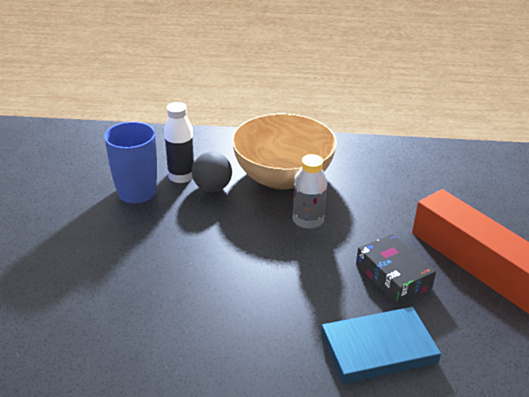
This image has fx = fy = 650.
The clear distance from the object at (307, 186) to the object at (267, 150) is 10 mm.
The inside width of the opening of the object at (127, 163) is 73 mm.
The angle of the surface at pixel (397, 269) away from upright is 90 degrees.
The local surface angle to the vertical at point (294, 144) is 41 degrees.
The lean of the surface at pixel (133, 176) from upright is 3 degrees.
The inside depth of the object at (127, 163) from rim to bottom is 109 mm.
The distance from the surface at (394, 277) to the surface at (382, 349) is 117 mm.
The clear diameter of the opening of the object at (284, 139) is 169 mm.
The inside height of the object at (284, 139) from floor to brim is 67 mm.
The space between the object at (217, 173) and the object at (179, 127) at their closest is 11 mm.
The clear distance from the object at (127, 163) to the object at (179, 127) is 24 mm.
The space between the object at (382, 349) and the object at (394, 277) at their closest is 23 mm.
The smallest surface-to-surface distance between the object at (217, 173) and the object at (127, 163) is 56 mm.
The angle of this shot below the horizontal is 37 degrees.
